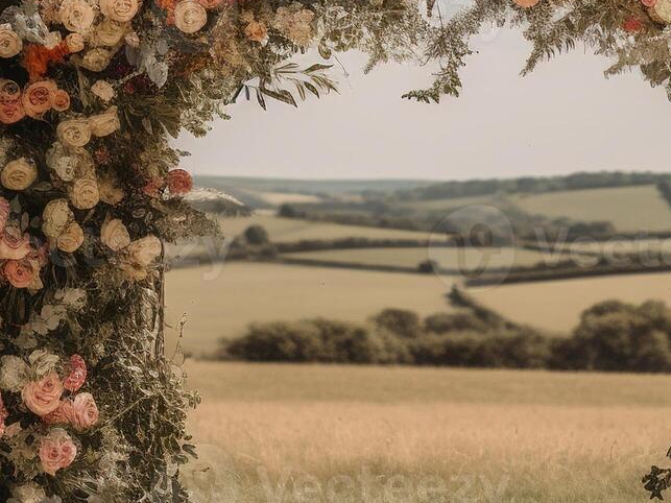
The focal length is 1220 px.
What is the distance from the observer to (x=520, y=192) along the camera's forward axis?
36.5 metres

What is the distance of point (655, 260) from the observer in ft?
99.3

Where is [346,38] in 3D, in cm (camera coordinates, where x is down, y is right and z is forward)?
(-100, 6, 573)

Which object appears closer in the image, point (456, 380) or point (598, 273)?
point (456, 380)

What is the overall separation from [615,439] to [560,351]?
52.6ft

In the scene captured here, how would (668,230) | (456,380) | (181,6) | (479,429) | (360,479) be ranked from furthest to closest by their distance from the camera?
(668,230), (456,380), (479,429), (360,479), (181,6)

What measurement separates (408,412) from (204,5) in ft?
33.8

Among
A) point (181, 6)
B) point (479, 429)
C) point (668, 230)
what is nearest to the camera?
point (181, 6)

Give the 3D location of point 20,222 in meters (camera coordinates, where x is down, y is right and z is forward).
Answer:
(-0.12, -1.29, 5.08)

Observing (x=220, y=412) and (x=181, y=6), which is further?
(x=220, y=412)

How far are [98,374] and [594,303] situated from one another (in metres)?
24.6

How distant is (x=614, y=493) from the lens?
974 cm

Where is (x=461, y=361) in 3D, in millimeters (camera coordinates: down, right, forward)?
(2538, 2915, 27848)

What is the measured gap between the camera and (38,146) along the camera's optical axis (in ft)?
16.8

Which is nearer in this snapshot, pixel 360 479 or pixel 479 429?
pixel 360 479

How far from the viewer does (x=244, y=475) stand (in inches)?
405

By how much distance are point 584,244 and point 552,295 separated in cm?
298

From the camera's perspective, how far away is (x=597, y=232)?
32.2 m

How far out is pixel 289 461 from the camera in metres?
10.5

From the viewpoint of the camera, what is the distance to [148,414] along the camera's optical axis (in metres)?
5.59

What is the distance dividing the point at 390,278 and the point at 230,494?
70.1 feet

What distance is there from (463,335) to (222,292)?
5.87 m

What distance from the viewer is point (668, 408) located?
58.7ft
